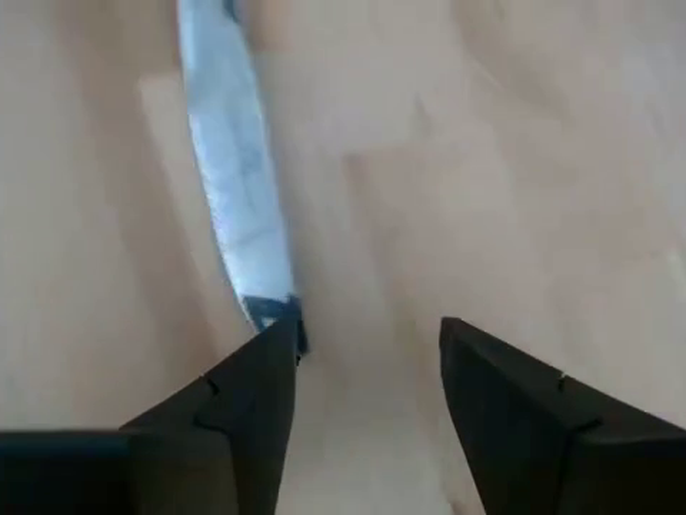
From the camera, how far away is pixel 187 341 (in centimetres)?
11.7

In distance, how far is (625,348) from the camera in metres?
0.138

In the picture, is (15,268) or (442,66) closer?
(15,268)

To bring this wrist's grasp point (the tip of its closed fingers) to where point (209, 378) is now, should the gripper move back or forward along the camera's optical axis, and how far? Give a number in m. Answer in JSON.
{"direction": "back", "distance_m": 0.037}

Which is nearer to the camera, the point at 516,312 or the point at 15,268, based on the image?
the point at 15,268

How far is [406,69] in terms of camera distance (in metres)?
0.132

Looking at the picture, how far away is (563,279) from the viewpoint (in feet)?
0.446

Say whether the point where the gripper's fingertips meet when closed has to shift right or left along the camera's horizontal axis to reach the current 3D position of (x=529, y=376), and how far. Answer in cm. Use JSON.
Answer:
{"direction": "right", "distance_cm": 2.3}

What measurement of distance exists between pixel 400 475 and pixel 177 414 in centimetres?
8.2

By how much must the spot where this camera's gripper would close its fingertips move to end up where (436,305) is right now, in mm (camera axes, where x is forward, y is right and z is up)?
(19, 19, 7)

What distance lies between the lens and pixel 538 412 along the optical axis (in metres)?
0.066

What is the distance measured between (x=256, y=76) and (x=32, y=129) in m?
0.058

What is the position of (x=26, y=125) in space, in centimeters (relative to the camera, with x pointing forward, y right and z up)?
(11.3, -8.0, 3.3)

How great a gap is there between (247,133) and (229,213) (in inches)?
0.85

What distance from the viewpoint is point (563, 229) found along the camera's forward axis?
137 millimetres

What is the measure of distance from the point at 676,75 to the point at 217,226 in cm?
14.8

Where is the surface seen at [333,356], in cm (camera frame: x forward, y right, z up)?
(12.3, -0.3, -2.6)

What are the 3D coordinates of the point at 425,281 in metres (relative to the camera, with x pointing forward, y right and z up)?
(0.129, 0.023, -0.007)

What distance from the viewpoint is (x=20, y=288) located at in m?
0.110

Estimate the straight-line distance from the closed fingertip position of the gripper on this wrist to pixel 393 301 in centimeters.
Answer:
2.0

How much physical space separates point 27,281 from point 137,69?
6.0 centimetres

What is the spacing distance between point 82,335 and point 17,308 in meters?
0.017

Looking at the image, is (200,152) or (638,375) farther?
(638,375)

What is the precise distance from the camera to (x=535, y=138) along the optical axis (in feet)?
0.450

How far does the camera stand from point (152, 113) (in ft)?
0.389
